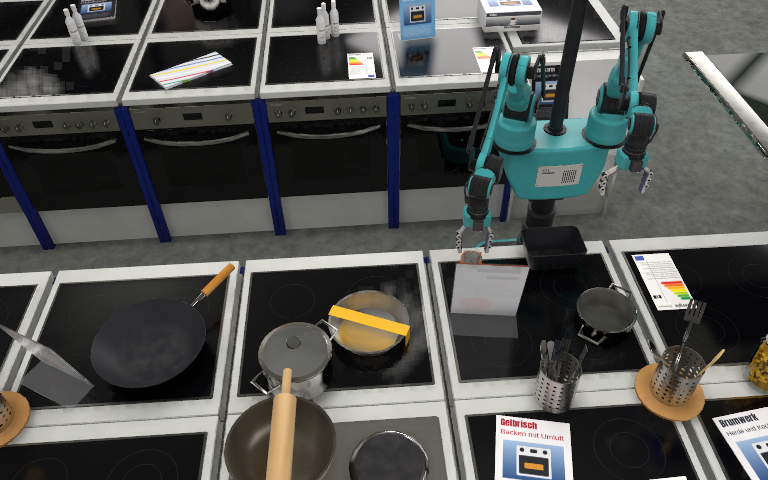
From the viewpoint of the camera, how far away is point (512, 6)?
345.8 centimetres

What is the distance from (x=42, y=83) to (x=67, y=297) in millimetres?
1504

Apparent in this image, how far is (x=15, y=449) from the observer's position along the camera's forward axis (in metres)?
1.772

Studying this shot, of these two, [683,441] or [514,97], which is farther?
[514,97]

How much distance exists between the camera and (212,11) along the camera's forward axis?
3576mm

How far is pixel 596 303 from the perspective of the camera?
2101 millimetres

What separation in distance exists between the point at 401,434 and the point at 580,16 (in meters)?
1.500

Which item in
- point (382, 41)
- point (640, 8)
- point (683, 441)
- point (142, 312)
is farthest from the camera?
point (640, 8)

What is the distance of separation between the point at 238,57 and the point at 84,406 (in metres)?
2.026

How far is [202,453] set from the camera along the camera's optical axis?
1.757m

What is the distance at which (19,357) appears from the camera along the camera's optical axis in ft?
6.633

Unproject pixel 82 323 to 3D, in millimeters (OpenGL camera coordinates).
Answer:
(-961, -266, -2086)

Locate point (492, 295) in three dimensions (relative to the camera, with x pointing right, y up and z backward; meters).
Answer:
(0.328, -0.168, -1.981)

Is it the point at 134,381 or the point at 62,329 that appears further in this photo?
the point at 62,329

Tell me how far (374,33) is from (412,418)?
2317 mm

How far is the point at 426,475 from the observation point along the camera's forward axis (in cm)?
170.1

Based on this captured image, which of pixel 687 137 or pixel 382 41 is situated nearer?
pixel 382 41

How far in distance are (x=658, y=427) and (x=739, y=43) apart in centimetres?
456.8

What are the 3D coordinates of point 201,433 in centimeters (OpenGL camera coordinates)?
(-50.2, -53.2, -180.0)

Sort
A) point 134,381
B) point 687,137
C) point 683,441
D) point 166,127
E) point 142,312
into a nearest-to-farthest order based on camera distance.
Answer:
point 683,441, point 134,381, point 142,312, point 166,127, point 687,137

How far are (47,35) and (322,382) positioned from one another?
2.788 m

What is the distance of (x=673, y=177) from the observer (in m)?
4.040

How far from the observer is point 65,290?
2.189 meters
